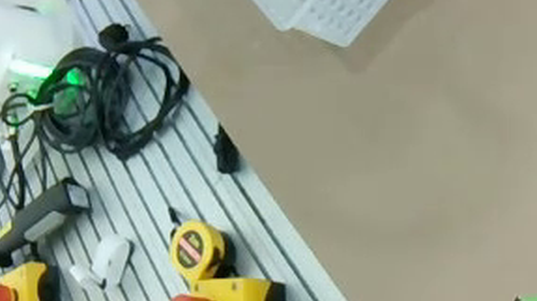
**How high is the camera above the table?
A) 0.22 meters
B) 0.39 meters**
B

